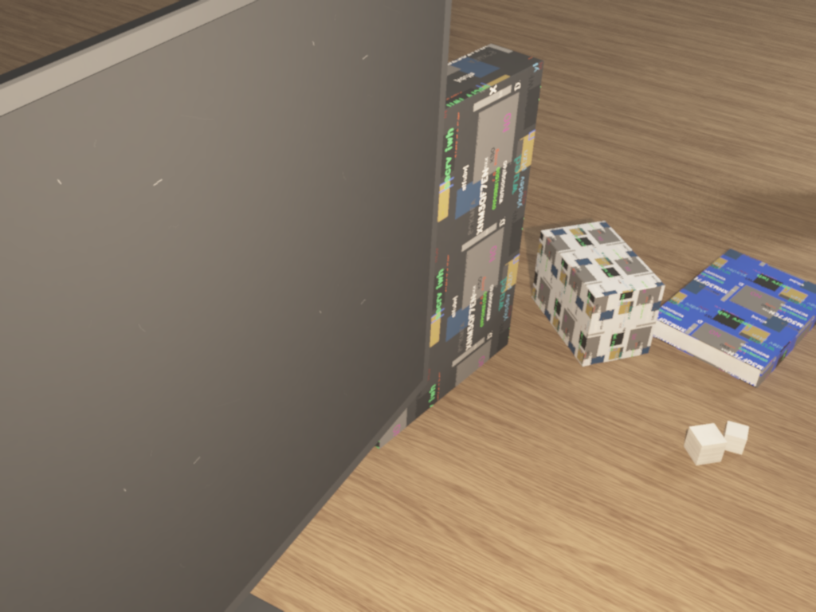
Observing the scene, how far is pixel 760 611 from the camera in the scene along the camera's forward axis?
0.676m

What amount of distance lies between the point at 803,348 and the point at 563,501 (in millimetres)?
336

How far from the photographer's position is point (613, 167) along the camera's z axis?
121.5 cm

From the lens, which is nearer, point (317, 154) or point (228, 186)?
point (228, 186)

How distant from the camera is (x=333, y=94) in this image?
46.6 cm

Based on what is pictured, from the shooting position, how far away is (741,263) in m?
1.005

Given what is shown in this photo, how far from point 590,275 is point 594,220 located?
25.6 centimetres

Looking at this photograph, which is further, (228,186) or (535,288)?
(535,288)

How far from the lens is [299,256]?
1.601 ft

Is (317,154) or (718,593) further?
(718,593)

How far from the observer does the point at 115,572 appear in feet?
1.422

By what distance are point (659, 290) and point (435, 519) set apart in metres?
0.306

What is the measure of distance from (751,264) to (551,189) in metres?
0.268

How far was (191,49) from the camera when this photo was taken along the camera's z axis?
0.363 meters

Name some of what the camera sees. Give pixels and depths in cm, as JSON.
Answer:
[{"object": "cube", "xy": [735, 437], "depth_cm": 79.6}, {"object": "block", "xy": [705, 444], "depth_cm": 77.9}]

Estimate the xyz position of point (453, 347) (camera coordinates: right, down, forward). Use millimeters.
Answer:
(40, 37, 824)

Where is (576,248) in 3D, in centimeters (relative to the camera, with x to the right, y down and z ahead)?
(16.3, -5.6, 90.4)

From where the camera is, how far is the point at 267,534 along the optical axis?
56.2 cm
